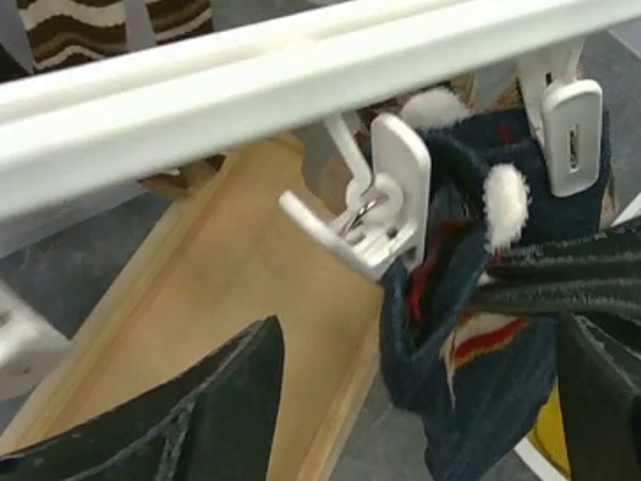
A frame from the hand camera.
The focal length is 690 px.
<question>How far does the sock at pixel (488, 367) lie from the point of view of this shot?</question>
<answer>22.0 cm</answer>
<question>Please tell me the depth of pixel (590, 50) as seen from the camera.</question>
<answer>85.6 cm</answer>
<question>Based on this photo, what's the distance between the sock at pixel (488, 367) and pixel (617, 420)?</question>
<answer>12.1 cm</answer>
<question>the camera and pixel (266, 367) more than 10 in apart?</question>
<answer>Nope</answer>
